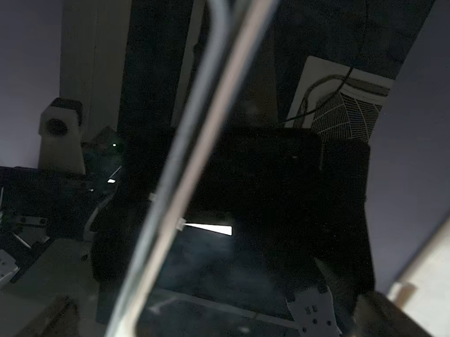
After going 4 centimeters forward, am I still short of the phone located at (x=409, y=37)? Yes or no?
No
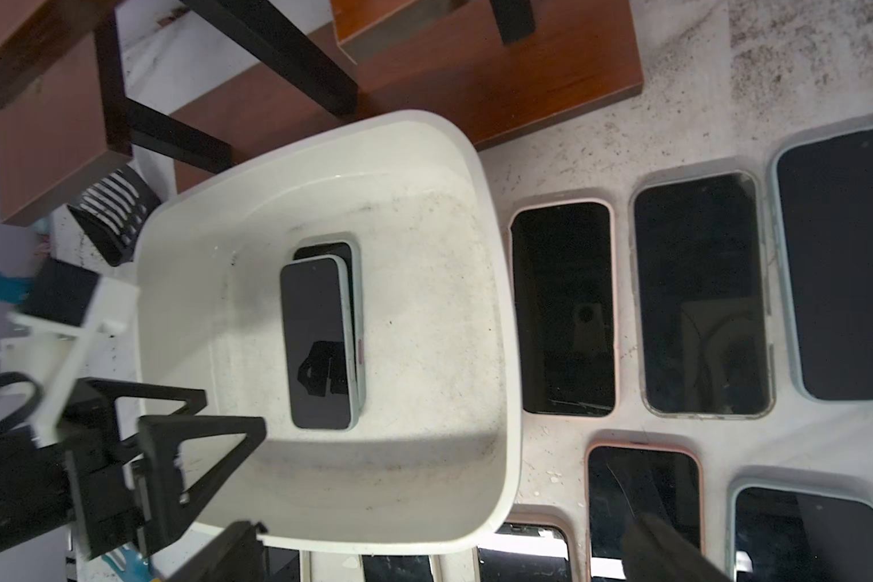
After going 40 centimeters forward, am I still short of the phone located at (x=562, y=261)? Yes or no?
No
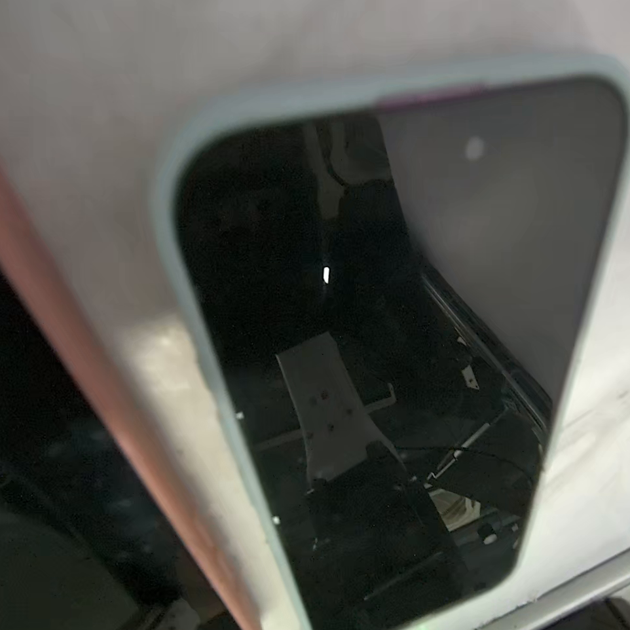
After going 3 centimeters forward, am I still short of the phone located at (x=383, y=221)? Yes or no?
No
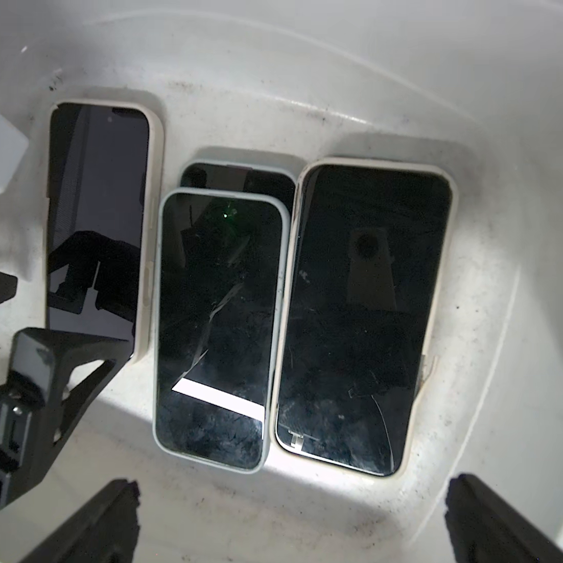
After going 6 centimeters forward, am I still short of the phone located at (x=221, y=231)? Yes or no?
Yes
